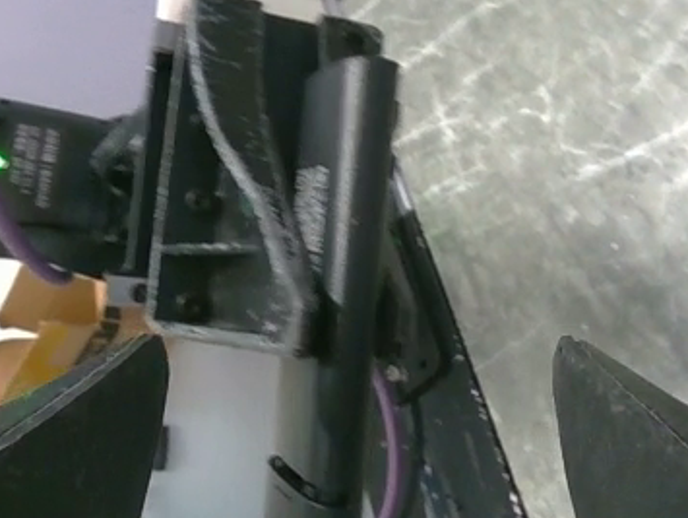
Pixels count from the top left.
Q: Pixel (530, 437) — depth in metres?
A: 0.408
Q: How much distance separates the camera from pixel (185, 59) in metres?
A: 0.223
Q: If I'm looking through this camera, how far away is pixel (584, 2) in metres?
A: 0.422
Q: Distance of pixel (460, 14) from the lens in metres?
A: 0.512
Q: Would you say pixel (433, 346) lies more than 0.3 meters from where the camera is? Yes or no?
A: yes
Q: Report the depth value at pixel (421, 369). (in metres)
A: 0.480
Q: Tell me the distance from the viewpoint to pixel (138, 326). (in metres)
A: 0.784
